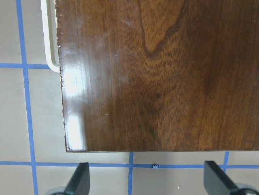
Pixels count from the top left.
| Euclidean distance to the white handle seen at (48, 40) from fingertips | 20.7 cm. |
